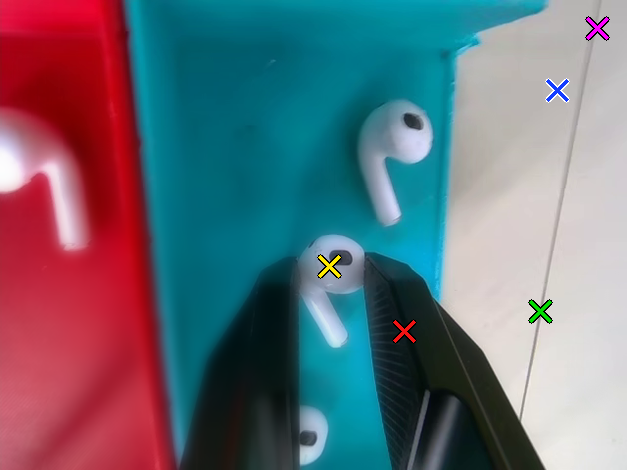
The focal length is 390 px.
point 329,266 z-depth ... 10 centimeters
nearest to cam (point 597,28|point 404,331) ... point 404,331
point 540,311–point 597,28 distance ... 12 centimeters
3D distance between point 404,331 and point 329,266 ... 3 centimeters
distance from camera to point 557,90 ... 15 centimeters
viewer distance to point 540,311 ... 17 centimeters
